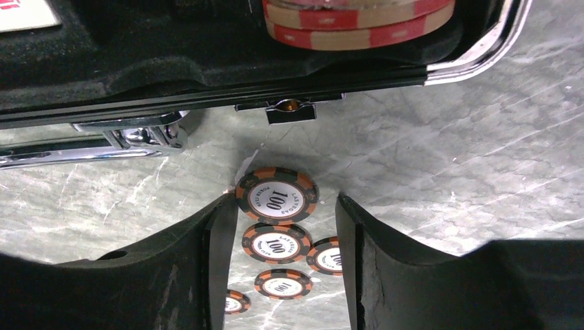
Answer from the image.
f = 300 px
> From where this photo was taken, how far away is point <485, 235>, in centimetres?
16.6 centimetres
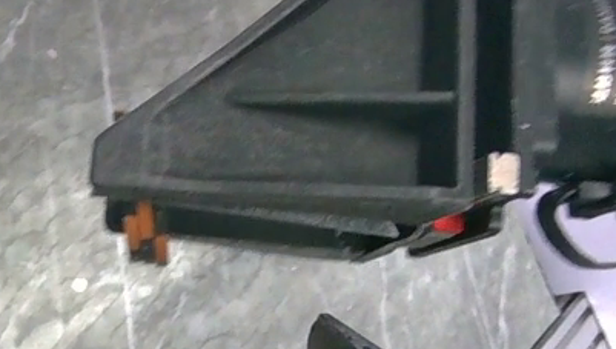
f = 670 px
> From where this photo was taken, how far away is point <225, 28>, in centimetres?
47.2 centimetres
